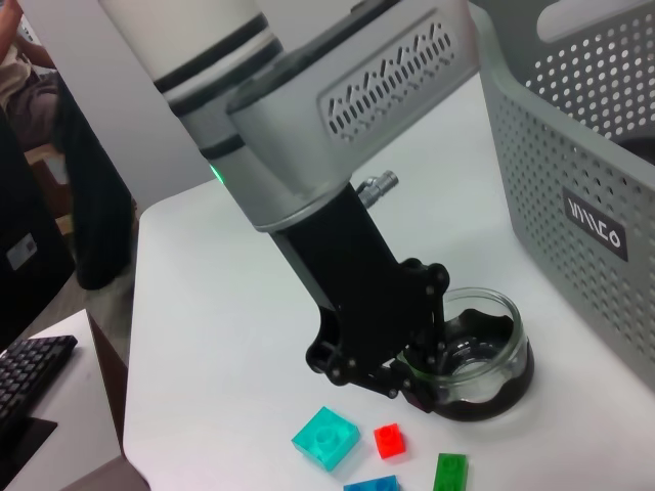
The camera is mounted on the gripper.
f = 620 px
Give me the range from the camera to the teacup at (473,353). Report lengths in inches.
15.3 in.

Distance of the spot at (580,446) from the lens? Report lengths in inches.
Somewhere near 13.4 in.

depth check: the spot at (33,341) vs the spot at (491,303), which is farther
The spot at (33,341) is further away.

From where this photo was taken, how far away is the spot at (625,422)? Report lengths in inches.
Its depth is about 13.4 in.

